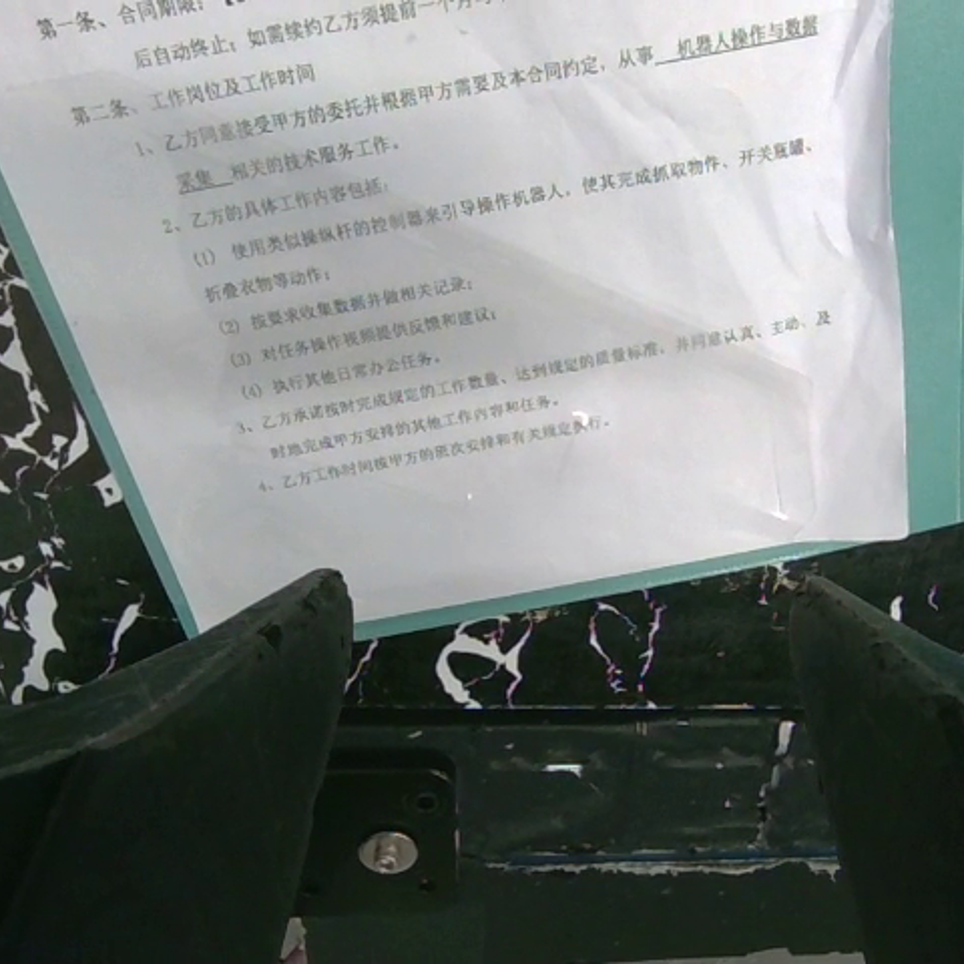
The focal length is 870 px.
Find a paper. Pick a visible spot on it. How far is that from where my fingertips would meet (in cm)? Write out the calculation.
Where the fingertips would meet: at (566, 594), depth ≈ 14.9 cm
Paper: at (456, 246), depth ≈ 21.4 cm
Ahead = object depth − fingertip depth = 21.4 − 14.9 = 6.5 cm
Right of the fingertips ≈ -2.8 cm
Down from the fingertips ≈ -7.8 cm
Total distance = √(ahead² + right² + down²) = √(6.5² + (-2.8)² + (-7.8)²) = 10.5 cm
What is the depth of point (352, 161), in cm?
20.3
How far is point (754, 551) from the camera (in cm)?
26.1
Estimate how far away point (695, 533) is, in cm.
25.6
